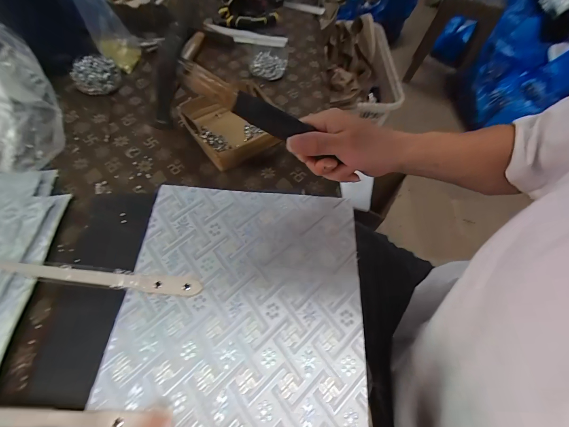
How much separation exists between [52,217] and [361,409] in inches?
16.64

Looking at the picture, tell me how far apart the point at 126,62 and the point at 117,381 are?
0.512 metres

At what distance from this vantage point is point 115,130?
428 millimetres

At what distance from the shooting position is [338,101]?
3.352 feet

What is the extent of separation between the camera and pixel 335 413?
0.263m

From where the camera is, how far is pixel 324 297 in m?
0.317

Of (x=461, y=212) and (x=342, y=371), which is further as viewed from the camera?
(x=461, y=212)

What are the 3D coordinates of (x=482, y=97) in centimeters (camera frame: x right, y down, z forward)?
(101.9, -59.7, 136.9)

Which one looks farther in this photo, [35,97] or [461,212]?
[461,212]

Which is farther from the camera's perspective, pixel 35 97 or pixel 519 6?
pixel 519 6

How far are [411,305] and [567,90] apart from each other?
1.654 meters

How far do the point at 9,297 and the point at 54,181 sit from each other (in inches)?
6.49

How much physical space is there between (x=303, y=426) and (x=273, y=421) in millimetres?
29

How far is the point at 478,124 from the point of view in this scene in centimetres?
139.1

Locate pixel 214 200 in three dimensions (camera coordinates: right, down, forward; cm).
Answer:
(-9.6, -1.8, 36.5)

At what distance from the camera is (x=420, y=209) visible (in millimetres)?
1141

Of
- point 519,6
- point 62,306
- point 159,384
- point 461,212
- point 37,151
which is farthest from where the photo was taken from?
point 519,6

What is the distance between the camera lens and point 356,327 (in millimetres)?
300

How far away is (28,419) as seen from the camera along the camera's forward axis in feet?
0.787

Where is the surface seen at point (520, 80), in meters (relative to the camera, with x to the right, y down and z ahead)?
(1.165, -0.657, 1.314)

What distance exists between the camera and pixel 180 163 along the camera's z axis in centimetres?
40.9

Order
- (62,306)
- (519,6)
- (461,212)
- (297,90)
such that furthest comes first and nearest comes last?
(519,6) → (461,212) → (297,90) → (62,306)

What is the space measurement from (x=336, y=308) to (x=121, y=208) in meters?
0.311
